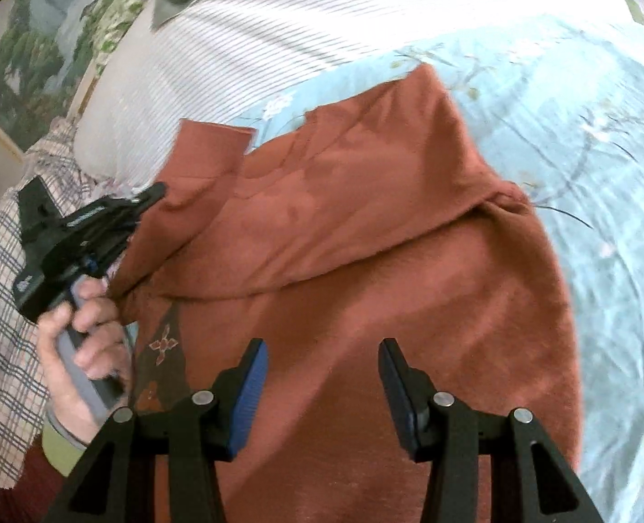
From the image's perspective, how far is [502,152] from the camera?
157 mm

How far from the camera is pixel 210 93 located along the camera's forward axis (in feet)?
1.417

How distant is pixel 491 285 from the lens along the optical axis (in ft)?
0.381

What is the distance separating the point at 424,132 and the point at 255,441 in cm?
26.4

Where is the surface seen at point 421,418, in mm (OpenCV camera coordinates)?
(29, 46, 70)

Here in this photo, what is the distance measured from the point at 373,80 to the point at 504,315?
1.083 ft

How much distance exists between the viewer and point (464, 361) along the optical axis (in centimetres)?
10.6

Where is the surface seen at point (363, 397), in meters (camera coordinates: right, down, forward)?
(0.021, 0.069, 0.130)

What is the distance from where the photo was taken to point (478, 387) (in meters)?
0.095

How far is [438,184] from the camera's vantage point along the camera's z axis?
17.0 centimetres

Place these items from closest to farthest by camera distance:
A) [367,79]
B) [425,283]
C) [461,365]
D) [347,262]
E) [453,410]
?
[453,410] < [461,365] < [425,283] < [347,262] < [367,79]

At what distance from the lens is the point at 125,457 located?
0.046 meters

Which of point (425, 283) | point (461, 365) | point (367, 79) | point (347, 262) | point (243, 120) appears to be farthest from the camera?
point (243, 120)

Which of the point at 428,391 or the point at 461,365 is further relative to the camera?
the point at 461,365

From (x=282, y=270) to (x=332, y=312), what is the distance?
77 mm

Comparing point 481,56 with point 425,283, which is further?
point 481,56

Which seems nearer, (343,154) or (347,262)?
(347,262)

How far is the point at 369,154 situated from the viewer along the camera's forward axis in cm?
24.1

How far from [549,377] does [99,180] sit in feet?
3.324

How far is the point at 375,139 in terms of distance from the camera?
0.246 meters

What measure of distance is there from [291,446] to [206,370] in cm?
12.2

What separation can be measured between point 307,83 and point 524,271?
431mm

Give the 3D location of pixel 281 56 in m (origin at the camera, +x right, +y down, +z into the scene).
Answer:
(-0.066, -0.339, 0.371)
